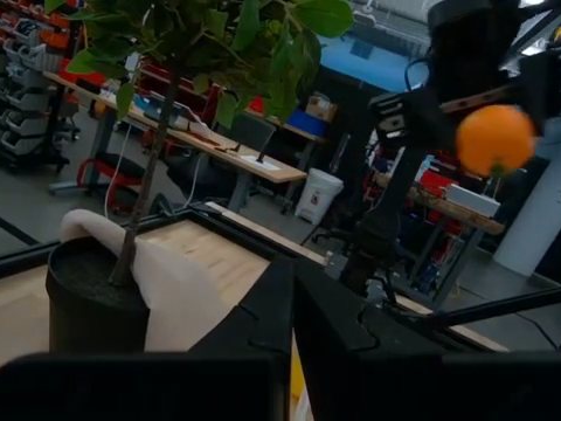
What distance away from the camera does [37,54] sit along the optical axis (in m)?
3.149

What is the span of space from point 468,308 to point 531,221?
489.3cm

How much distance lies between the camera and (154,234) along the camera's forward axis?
2.293 ft

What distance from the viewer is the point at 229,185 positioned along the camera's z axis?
3316 millimetres

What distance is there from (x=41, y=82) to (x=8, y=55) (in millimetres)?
376

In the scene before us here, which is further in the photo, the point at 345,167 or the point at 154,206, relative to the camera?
the point at 345,167

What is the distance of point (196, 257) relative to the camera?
67.9cm

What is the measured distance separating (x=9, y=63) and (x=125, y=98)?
13.016 feet

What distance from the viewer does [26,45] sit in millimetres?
3214

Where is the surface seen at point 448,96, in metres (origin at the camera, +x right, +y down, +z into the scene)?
(0.159, -0.108, 0.370)

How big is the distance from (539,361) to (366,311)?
37 millimetres

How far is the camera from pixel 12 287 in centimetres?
40.7

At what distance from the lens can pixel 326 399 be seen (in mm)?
74

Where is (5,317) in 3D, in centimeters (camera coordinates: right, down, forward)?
(-28.0, 10.9, 36.3)

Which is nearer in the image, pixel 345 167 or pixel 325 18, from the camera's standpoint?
pixel 325 18

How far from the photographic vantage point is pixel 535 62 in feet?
1.080

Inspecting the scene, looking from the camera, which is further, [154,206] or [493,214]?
[493,214]
